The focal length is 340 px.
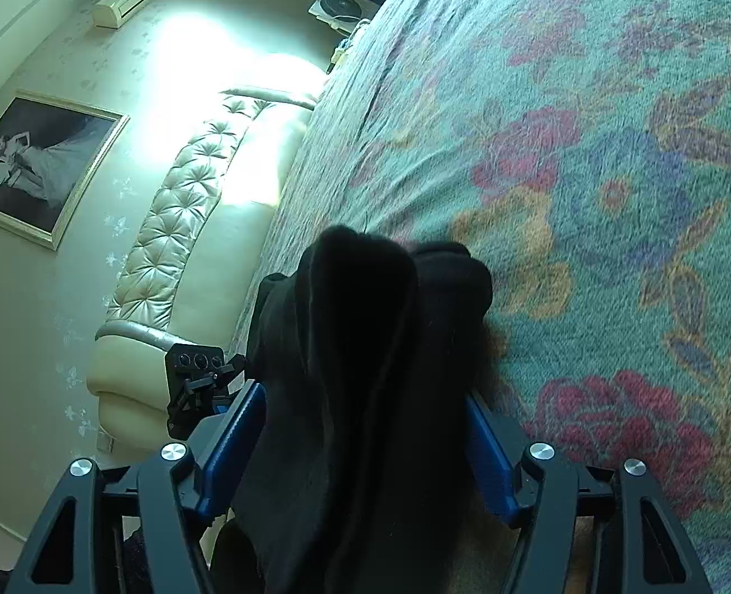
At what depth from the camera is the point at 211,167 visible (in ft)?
4.497

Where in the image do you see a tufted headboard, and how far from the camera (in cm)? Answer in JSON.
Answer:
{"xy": [181, 224], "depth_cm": 127.9}

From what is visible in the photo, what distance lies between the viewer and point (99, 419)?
98.0 centimetres

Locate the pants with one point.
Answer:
(359, 381)

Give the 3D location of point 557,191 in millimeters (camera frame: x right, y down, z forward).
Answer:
(79, -43, 119)

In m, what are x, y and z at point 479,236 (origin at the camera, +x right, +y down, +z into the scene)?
(0.056, -0.030, 0.161)

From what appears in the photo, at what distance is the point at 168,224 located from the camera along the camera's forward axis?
1.270 m

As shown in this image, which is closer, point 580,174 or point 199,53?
point 580,174

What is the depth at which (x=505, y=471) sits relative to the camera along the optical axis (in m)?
0.071

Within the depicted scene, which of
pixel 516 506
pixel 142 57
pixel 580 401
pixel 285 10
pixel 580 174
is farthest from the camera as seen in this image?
pixel 285 10

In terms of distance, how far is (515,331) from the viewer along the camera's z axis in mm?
124

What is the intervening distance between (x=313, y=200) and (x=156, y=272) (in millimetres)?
926

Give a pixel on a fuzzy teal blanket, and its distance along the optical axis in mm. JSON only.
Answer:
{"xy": [609, 213], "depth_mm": 94}

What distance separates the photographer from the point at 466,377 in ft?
0.351

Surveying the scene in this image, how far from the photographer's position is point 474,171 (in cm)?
17.7

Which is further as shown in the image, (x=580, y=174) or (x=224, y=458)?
(x=580, y=174)

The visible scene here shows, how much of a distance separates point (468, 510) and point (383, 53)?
0.713 metres

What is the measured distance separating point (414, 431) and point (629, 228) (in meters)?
0.097

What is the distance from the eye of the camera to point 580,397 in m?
0.088

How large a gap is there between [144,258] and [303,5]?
2.653 m
